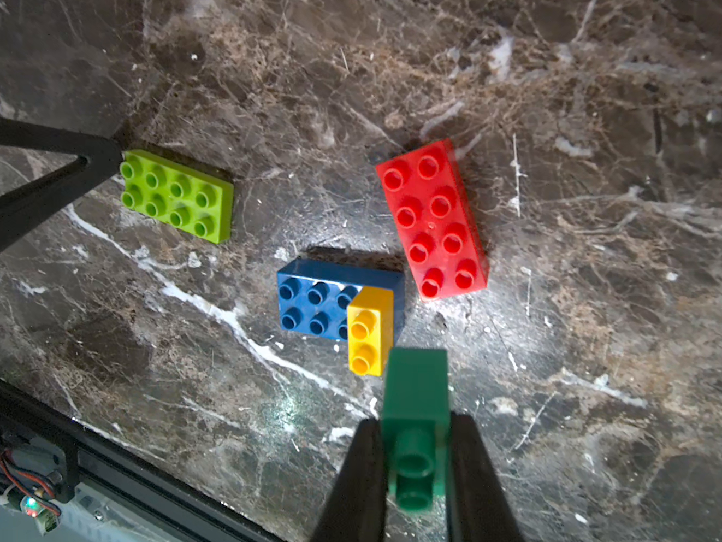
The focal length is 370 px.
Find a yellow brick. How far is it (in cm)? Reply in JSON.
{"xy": [372, 304], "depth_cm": 16.4}
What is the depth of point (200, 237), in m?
0.22
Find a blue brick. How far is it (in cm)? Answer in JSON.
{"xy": [317, 286], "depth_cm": 18.4}
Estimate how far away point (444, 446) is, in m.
0.09
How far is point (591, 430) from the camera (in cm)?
19.2
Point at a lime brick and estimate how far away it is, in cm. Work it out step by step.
Location: (183, 197)
Edge pixels: (121, 173), (231, 216)
Apparent span = sqrt((231 - 121)^2 + (216 - 173)^2) = 118 px
True span: about 6.4 cm
Depth = focal length * true span / apparent span = 370 * 6.4 / 118 = 20.1 cm
